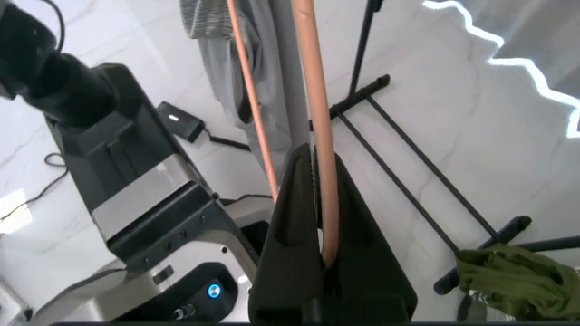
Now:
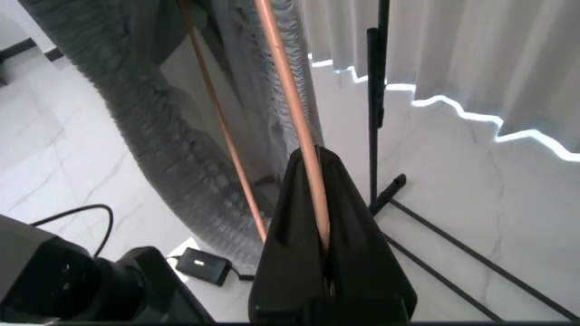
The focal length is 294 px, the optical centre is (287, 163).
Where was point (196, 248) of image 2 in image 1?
[172, 103]
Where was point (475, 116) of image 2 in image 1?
[480, 32]
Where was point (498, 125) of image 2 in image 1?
[498, 47]
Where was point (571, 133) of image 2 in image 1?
[560, 69]
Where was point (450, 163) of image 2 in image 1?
[437, 75]
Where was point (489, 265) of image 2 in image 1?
[434, 170]
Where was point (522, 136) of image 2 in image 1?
[515, 63]
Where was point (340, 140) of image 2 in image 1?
[337, 27]
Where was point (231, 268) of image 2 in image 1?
[204, 129]
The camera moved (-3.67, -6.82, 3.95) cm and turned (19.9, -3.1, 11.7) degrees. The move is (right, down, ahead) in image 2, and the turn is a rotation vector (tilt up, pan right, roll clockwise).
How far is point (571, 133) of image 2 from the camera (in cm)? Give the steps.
Same point in image 1: (560, 69)
Lens distortion: too large to triangulate
Depth ≈ 110.1 cm
